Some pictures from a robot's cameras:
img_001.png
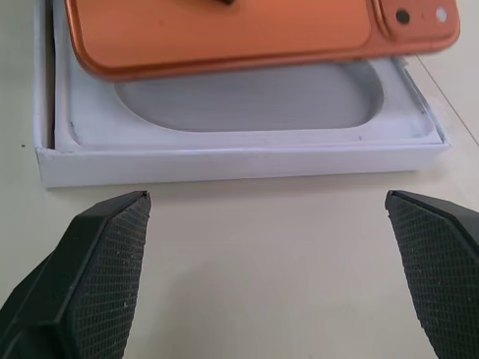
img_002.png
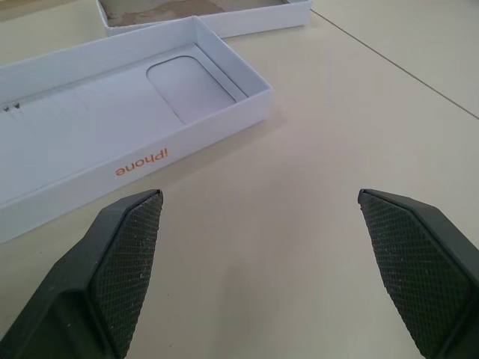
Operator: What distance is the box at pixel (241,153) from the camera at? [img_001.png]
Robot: 15.5 centimetres.
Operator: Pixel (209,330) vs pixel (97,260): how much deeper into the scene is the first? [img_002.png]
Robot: 6.2 centimetres.
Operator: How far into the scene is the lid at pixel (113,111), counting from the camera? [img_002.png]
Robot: 20.2 centimetres.
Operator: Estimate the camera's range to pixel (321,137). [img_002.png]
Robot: 20.0 centimetres.
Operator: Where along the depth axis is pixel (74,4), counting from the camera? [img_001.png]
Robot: 12.8 centimetres.
